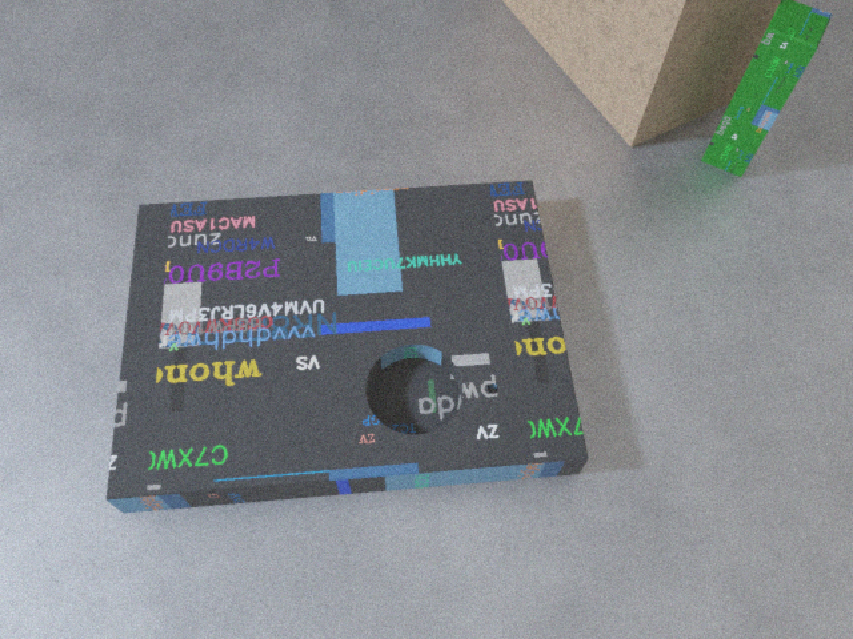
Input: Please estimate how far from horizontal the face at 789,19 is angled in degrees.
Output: 0 degrees.
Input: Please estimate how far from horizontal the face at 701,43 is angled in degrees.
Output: 90 degrees.
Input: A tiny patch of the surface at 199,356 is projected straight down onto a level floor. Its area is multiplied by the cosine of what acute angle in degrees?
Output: 0 degrees.
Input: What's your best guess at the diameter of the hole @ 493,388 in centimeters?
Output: 0.4 centimeters.
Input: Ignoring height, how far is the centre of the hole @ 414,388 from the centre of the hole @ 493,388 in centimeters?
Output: 2.9 centimeters.
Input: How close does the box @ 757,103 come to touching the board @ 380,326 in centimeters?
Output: 8.7 centimeters.
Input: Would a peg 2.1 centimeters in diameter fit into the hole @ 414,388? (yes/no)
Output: Yes.
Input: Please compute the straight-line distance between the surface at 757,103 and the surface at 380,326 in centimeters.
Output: 18.2 centimeters.
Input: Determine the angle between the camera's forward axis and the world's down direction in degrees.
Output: 29 degrees.
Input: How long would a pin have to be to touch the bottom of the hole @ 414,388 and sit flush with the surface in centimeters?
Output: 1.1 centimeters.
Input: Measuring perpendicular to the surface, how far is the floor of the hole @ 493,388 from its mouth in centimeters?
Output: 0.5 centimeters.
